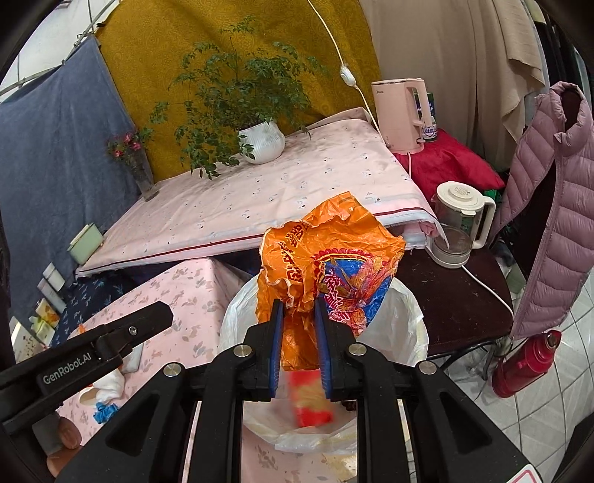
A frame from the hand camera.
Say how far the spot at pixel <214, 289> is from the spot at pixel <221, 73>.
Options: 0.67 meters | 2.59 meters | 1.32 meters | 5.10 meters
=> 0.67 meters
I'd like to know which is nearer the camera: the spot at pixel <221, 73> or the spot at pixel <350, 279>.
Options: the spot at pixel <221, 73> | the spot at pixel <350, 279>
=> the spot at pixel <350, 279>
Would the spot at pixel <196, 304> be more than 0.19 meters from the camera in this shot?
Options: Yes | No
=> Yes
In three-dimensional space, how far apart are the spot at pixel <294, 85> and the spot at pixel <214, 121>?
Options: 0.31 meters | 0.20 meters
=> 0.31 meters
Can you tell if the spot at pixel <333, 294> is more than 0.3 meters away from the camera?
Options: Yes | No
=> No
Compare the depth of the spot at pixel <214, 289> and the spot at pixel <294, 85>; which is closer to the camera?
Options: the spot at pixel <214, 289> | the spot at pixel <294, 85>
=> the spot at pixel <214, 289>
